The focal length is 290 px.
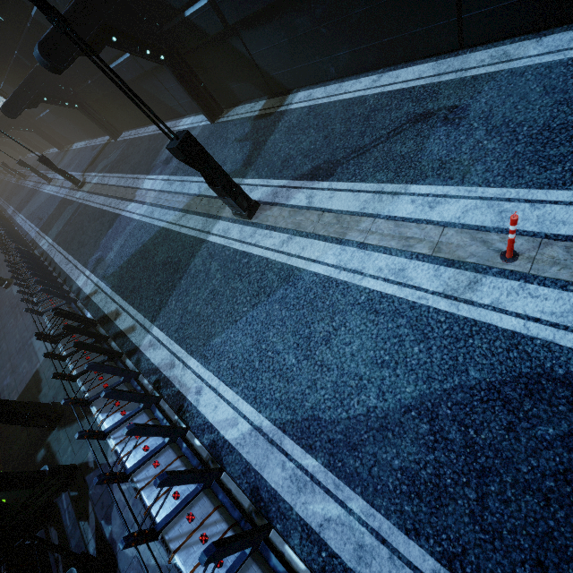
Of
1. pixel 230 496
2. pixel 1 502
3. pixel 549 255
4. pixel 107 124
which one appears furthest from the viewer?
pixel 107 124

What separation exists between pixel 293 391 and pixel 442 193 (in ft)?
14.2

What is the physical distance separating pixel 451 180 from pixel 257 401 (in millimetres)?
5251

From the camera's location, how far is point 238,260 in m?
7.19

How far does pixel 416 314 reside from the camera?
4391 millimetres

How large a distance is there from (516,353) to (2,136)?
54104 millimetres

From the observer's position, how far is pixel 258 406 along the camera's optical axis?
5113mm

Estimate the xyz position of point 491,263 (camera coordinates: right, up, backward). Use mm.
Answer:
(2957, 330, -4141)

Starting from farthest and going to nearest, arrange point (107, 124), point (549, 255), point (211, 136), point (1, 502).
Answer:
1. point (107, 124)
2. point (211, 136)
3. point (1, 502)
4. point (549, 255)

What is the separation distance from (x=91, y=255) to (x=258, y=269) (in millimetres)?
9980

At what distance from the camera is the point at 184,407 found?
6.00 m

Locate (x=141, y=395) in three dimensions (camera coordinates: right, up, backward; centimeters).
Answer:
(-305, -229, -604)

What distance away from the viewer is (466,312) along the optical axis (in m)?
4.05

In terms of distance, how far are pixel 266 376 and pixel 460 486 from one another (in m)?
3.17

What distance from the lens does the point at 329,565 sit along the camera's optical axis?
3613mm

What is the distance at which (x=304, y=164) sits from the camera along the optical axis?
296 inches

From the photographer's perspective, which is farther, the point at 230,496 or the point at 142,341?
the point at 142,341

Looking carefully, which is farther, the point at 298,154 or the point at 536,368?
the point at 298,154

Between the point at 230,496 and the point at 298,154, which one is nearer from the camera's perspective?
the point at 230,496

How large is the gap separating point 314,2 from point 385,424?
928cm

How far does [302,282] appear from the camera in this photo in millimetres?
5828

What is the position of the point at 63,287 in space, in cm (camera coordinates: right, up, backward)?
(-982, -6, -1259)

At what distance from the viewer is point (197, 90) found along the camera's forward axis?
36.6ft
